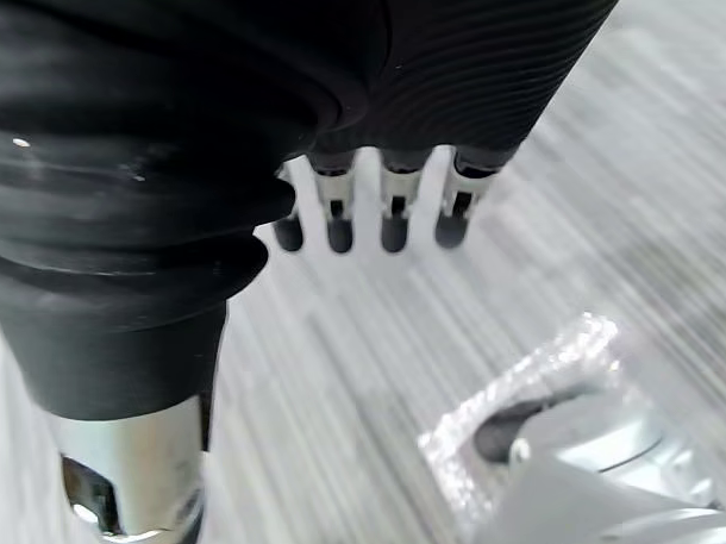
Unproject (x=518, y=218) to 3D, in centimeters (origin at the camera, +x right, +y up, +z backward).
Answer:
(24.8, 8.4, -58.9)

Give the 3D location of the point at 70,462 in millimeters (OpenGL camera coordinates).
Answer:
(-52, -34, -60)

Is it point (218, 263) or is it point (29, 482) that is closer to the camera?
point (218, 263)

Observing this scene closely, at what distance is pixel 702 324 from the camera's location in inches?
18.61

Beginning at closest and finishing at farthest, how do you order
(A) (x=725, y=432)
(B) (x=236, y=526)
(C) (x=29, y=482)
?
(A) (x=725, y=432), (B) (x=236, y=526), (C) (x=29, y=482)

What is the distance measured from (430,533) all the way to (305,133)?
592 millimetres

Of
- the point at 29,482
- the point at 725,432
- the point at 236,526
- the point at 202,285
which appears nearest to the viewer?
the point at 202,285

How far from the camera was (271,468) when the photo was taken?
599 mm

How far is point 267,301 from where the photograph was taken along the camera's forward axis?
0.69 metres

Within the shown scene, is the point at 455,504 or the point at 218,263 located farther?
the point at 455,504

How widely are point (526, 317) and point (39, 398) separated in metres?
0.57

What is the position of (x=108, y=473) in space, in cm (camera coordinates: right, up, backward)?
(-4.6, -3.6, -6.1)

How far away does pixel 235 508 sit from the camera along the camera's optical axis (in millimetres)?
605

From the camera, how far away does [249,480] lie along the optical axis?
0.61 meters

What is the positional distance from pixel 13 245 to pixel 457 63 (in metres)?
0.08

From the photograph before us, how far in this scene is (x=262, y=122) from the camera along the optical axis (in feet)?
0.18

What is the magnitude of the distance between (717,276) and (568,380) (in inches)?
9.10

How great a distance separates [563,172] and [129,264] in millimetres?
664

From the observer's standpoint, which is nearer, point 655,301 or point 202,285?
point 202,285

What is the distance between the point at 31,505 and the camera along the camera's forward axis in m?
0.80

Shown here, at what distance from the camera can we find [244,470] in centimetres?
61.7

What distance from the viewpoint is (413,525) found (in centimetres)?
50.2

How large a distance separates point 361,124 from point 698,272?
60.2 centimetres
